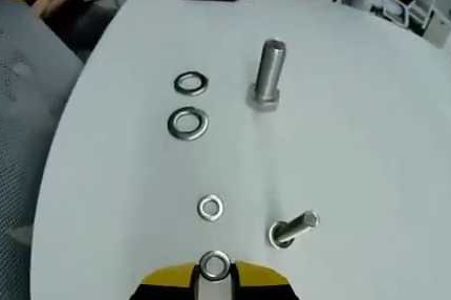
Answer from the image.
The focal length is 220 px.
How wide should I open the fingers to get around the small steel washer seen at <186, 111> (cm)?
Approx. 3.6 centimetres.
What's the z-distance of the small steel washer seen at <186, 111> from the camera (cm)?
Approx. 20.0 centimetres.
